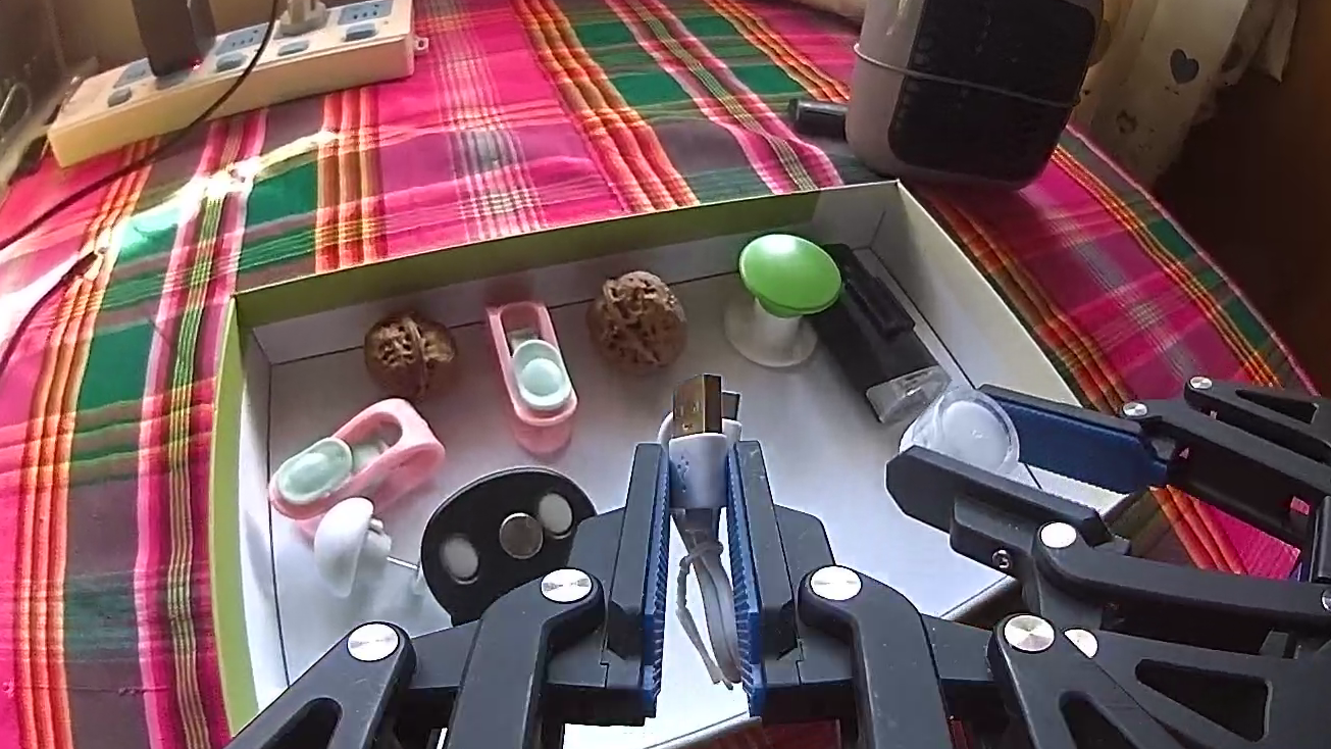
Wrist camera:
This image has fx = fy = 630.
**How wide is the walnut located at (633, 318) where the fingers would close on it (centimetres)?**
About 3 centimetres

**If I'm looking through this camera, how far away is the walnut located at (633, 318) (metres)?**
About 0.18 metres

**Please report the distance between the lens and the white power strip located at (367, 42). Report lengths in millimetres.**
About 287 millimetres

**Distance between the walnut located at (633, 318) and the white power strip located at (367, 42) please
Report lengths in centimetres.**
About 24 centimetres

